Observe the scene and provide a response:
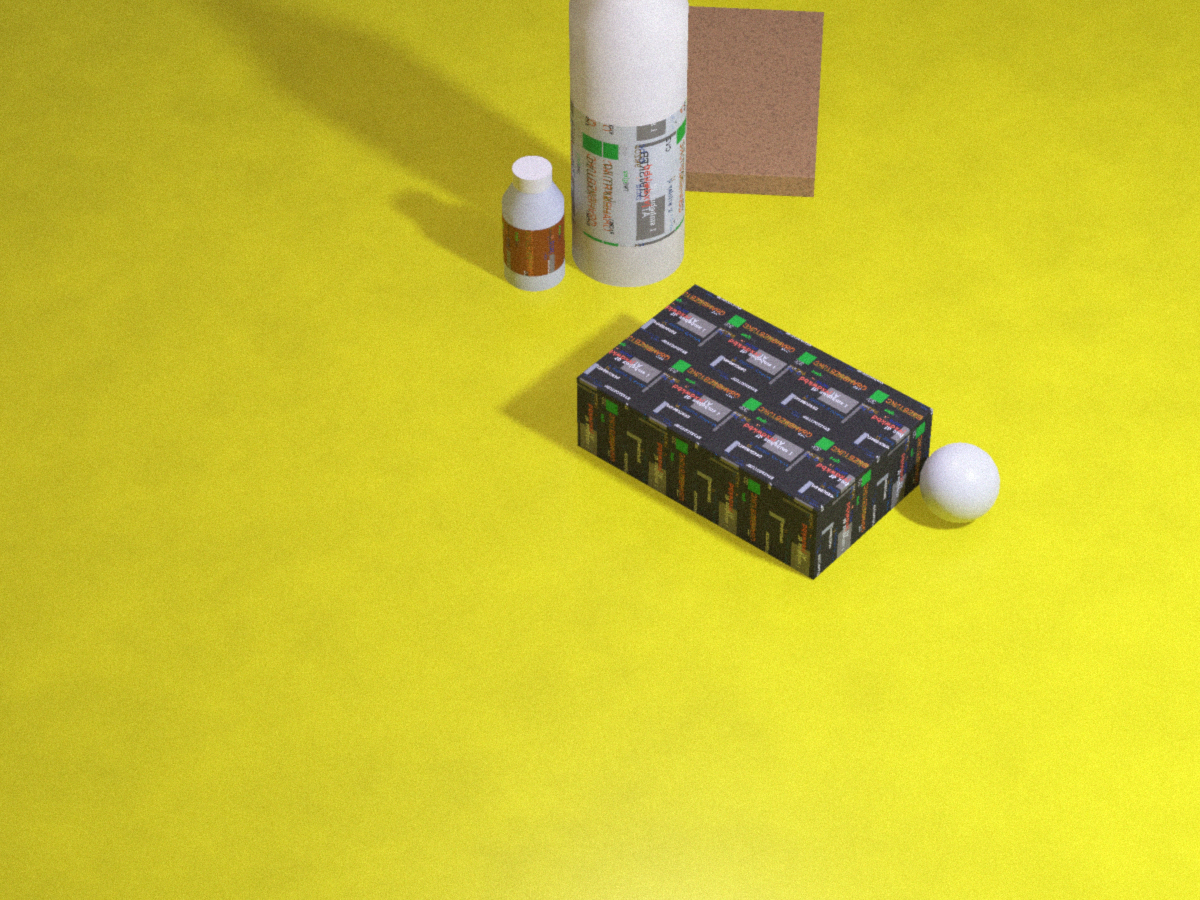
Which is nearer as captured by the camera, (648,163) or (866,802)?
(866,802)

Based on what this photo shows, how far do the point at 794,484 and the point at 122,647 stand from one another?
0.475 m

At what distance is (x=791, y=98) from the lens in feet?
8.455

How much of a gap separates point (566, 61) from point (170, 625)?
71.1 cm

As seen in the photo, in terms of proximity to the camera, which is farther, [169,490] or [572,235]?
[572,235]

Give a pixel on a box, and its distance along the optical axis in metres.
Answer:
[753, 429], 2.212 metres

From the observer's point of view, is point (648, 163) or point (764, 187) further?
point (764, 187)

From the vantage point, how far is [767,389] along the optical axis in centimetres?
224.3

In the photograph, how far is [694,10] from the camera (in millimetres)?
2669

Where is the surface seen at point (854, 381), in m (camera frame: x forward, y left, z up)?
(2.249, -0.182, 0.049)

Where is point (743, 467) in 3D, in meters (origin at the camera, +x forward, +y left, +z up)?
(2.184, -0.100, -0.012)

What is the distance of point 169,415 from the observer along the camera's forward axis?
2.328m

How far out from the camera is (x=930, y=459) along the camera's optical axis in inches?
87.46

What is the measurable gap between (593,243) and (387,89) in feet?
1.000

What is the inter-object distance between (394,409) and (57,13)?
0.599 m

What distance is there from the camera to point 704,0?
2.716 m

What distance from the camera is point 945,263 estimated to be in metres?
2.453

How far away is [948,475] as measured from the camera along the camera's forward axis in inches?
86.77
